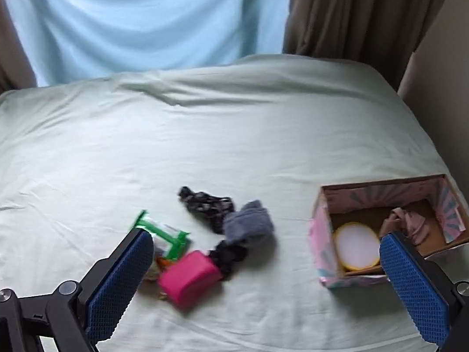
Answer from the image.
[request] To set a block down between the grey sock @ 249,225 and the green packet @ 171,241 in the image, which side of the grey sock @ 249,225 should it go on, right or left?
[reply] Left
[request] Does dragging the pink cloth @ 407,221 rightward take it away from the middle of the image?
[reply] Yes
